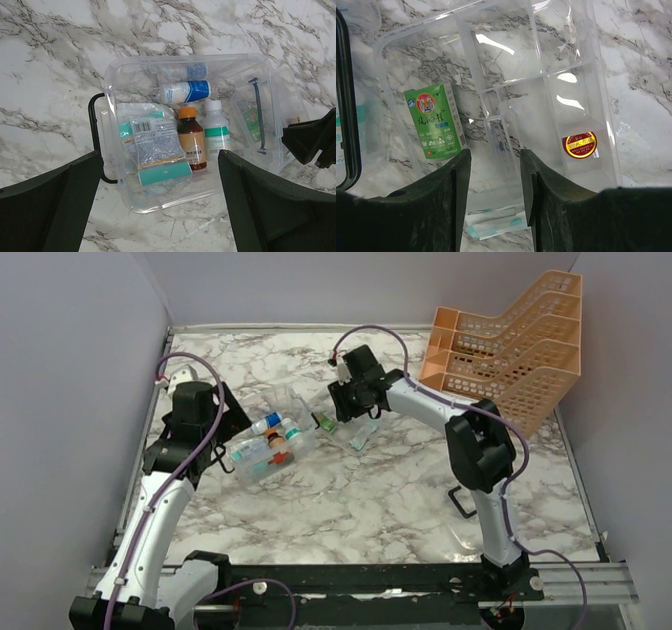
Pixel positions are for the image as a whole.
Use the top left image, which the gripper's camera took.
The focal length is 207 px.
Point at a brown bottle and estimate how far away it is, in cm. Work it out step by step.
Position in the image: (190, 139)
Opposite edges: (186, 107), (197, 169)
Size in pixels = √((197 − 186)² + (169 − 107)²) = 63 px
Actual size ≈ 9.8 cm
Distance = focal length × actual size ÷ size in pixels = 207 × 9.8 ÷ 63 = 32.2 cm
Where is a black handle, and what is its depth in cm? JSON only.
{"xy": [94, 136], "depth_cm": 29.9}
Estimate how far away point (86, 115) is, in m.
0.312
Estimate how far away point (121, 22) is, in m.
0.330
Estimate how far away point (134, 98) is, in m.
0.335
